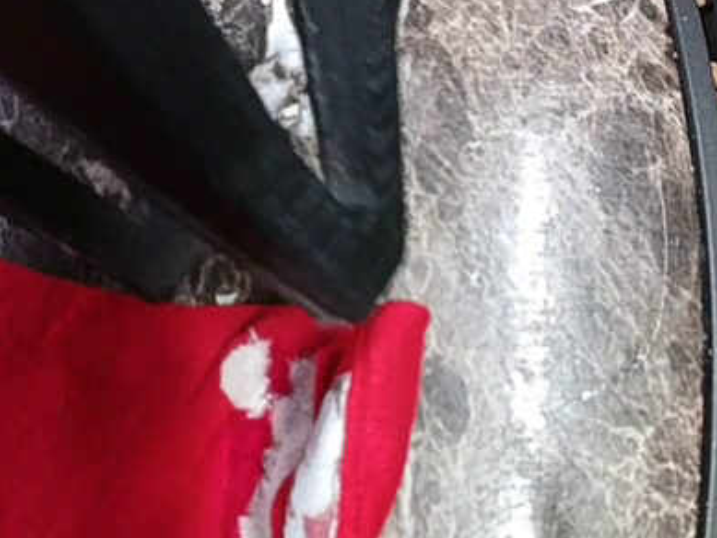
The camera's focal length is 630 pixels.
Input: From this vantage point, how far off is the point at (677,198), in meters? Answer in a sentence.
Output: The z-distance from the camera to the point at (677,198) is 0.128 meters.
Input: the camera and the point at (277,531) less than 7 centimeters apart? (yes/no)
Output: no
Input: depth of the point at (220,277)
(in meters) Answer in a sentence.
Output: The camera is separated from the point at (220,277) by 0.119 meters.
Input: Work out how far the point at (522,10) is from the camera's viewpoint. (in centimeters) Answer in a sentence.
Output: The camera sees the point at (522,10) at a depth of 13.8 centimeters.
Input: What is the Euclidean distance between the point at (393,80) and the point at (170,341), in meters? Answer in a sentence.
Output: Taking depth into account, the point at (393,80) and the point at (170,341) are 0.062 meters apart.
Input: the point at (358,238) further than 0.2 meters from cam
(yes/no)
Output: no
